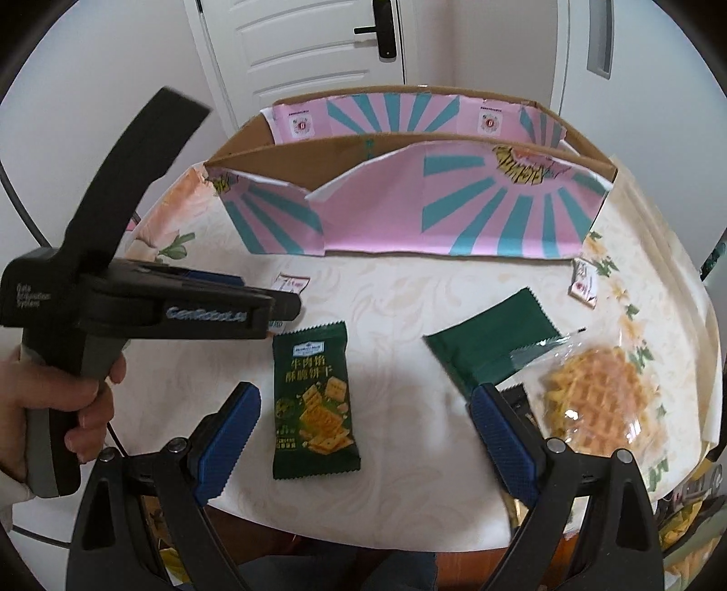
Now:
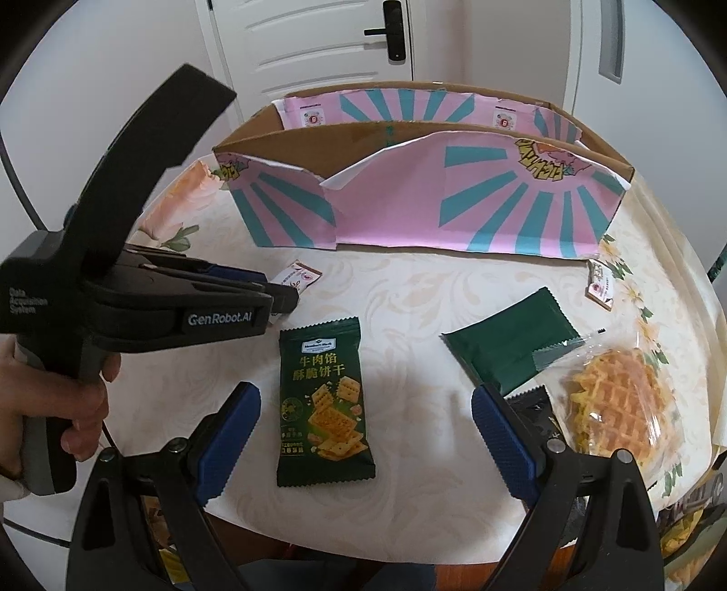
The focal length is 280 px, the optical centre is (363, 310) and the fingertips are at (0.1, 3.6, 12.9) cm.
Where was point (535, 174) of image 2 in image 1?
[513, 179]
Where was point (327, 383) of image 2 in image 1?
[316, 383]
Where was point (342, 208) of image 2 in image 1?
[328, 218]
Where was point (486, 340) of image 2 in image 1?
[466, 341]
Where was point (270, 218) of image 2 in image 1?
[261, 228]
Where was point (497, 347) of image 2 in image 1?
[477, 347]
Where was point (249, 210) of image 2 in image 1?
[241, 220]
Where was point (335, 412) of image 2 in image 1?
[323, 410]
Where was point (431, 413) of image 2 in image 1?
[414, 411]
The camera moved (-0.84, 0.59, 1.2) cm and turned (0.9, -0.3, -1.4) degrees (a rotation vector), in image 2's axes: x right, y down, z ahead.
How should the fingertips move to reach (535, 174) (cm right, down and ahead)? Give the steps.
Same point in image 1: (513, 179)
Lens distortion: too large to triangulate
Depth by eye ~ 14.0 cm
Right of the camera ~ 11.0 cm
Down from the camera ~ -8.8 cm
From the fingertips = (right, down, depth) - fingertips = (11.0, -8.8, 14.0) - (0.1, 3.6, 12.9) = (10.9, -12.4, 1.1) cm
If I closed now, would that point be between the fingertips? no
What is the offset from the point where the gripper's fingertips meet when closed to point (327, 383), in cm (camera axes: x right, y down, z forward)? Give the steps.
Same point in image 1: (316, 383)
Lens distortion: small
Without the rotation = (316, 383) rotated by (-0.9, 0.3, 1.4) degrees = (315, 386)
Disparity in x = 315 - 327 = -12 px
Pixels from centre = 315 - 363 = -48 px
Depth = (focal length * move right - pixels from centre * move ahead) / disparity = (280 * (-0.84) - (-48) * 1.2) / (-12) = (-235.2 - (-57.6)) / (-12) = -177.6 / (-12) = 14.8 cm
Right of the camera ~ -2.0 cm
Down from the camera ~ 4.0 cm
From the fingertips = (right, down, depth) - fingertips = (-2.0, 4.0, 14.8) - (0.1, 3.6, 12.9) = (-2.1, 0.4, 1.9) cm
If I closed now, would that point be between the fingertips? no
